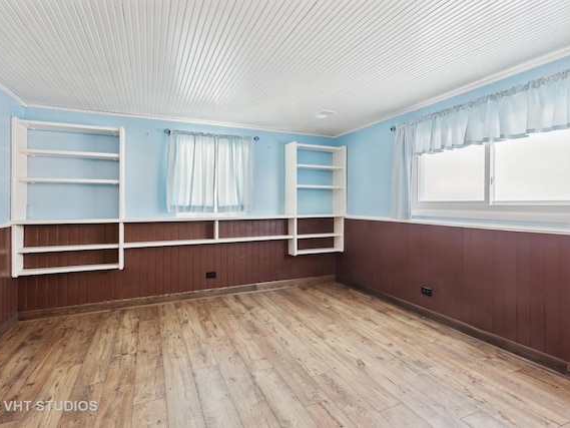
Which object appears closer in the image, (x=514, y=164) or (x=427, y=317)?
(x=514, y=164)

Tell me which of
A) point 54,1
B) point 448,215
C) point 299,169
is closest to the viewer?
point 54,1

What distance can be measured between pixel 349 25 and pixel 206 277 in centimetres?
322

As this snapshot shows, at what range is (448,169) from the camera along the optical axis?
3.14 meters

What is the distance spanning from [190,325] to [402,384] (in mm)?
2004

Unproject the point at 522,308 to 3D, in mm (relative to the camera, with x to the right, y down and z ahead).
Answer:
(1927, 766, 2446)

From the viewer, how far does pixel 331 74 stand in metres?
2.53

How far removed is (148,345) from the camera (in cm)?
254

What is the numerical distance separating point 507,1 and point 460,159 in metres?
1.59

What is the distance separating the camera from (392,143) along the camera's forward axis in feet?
12.2

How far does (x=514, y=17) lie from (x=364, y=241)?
2.82 meters

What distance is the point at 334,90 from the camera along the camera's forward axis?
9.51ft

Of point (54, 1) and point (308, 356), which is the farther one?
point (308, 356)

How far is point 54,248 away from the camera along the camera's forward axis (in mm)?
3026

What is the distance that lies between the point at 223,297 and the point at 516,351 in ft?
10.0

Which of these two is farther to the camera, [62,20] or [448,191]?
[448,191]

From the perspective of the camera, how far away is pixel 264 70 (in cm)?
244

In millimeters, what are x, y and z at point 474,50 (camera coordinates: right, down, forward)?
(1374, -1189, 2177)

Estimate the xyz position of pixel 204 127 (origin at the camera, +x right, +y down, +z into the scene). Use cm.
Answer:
(-109, -117, 392)

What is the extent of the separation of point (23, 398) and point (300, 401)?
176 cm

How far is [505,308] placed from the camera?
2.55 meters

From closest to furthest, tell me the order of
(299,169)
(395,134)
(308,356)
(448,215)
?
(308,356)
(448,215)
(395,134)
(299,169)

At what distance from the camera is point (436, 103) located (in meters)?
3.16
